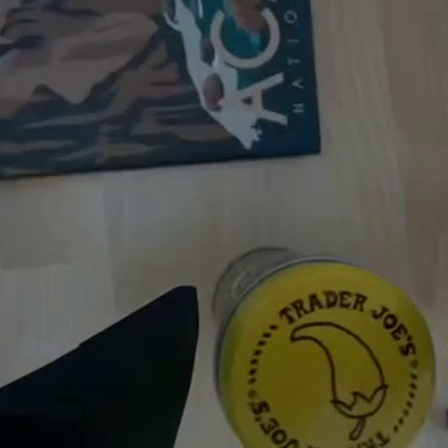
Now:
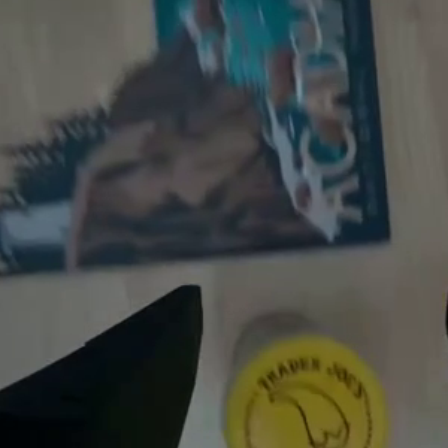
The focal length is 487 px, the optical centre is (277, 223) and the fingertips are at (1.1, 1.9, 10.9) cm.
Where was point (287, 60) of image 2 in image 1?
out of view
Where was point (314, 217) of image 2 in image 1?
[227, 120]
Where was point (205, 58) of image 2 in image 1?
out of view
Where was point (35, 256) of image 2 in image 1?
out of view
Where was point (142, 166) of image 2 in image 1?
[5, 51]
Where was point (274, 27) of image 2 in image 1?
out of view
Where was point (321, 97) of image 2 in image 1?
out of view
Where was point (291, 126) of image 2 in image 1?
[200, 6]
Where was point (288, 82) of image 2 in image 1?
out of view
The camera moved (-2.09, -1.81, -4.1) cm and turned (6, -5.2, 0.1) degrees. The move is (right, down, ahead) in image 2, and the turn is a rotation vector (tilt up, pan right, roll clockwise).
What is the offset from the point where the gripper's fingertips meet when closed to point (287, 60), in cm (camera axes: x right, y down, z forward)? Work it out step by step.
In image 1: out of view, so can't triangulate
Depth by eye ≈ 25.1 cm
Right of the camera = (x − centre x) × depth ÷ focal length = (287 − 277) × 25.1 ÷ 487 = 0.5 cm
Down from the camera = (y − centre y) × depth ÷ focal length = (60 − 223) × 25.1 ÷ 487 = -8.4 cm
Offset = (right, down, depth) − fingertips = (0.5, -8.4, 25.1) − (1.1, 1.9, 10.9) = (-0.6, -10.3, 14.2) cm
Between the fingers? no
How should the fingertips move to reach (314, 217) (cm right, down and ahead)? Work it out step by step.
In image 1: (227, 120)
Lens distortion: small
Corrected for the turn = (227, 120) rotated by (-6, 5.2, -0.1) degrees = (272, 173)
Disparity in y = 173 − 217 = -44 px
Pixels from centre = 173 − 223 = -50 px
Depth = (focal length × move down − pixels from centre × move ahead) ÷ disparity = (487 × (-1.81) − (-50) × (-4.1)) ÷ (-44) = (-881.47 − 205) ÷ (-44) = -1086.47 ÷ (-44) = 24.7 cm
Right of the camera = (x − centre x) × depth ÷ focal length = (314 − 277) × 24.7 ÷ 487 = 1.9 cm
Down from the camera = (y − centre y) × depth ÷ focal length = (217 − 223) × 24.7 ÷ 487 = -0.3 cm
Offset = (right, down, depth) − fingertips = (1.9, -0.3, 24.7) − (1.1, 1.9, 10.9) = (0.8, -2.2, 13.8) cm
Between the fingers? no
